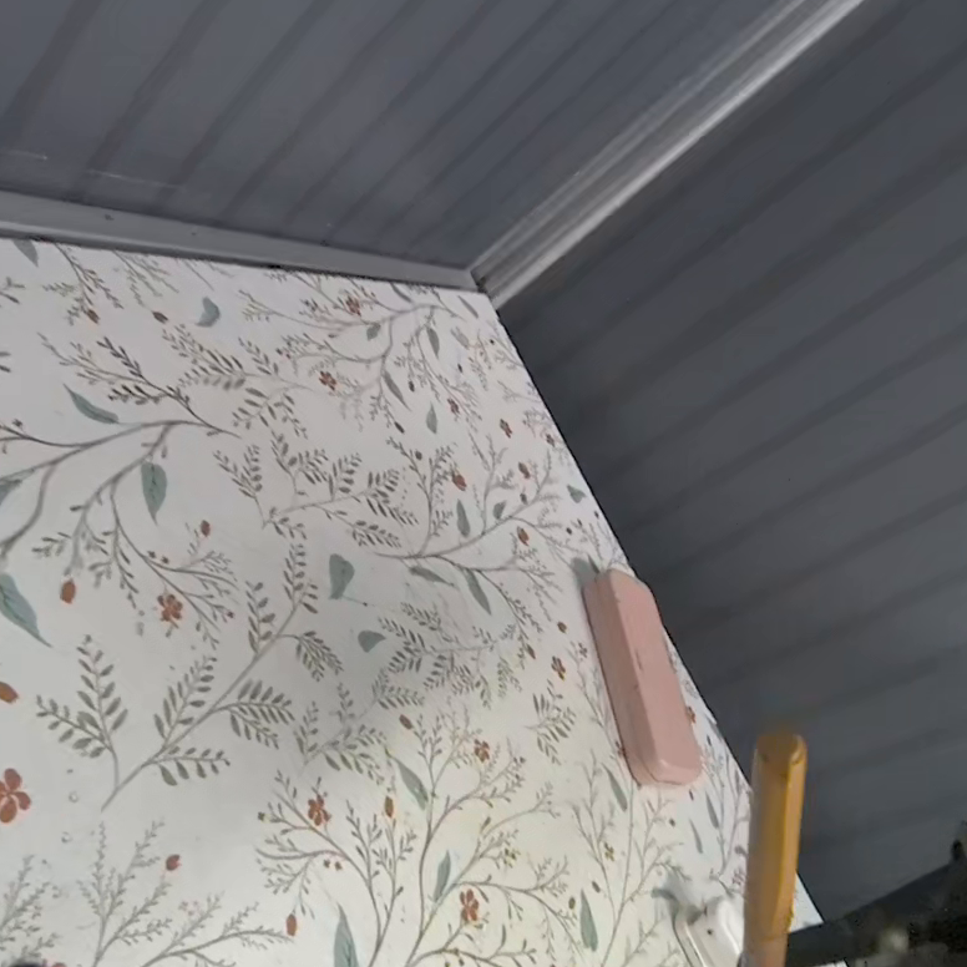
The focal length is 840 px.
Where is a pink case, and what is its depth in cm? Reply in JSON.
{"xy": [629, 641], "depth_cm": 65.6}
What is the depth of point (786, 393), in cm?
76.4
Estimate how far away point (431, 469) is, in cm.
60.7
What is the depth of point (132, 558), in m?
0.381
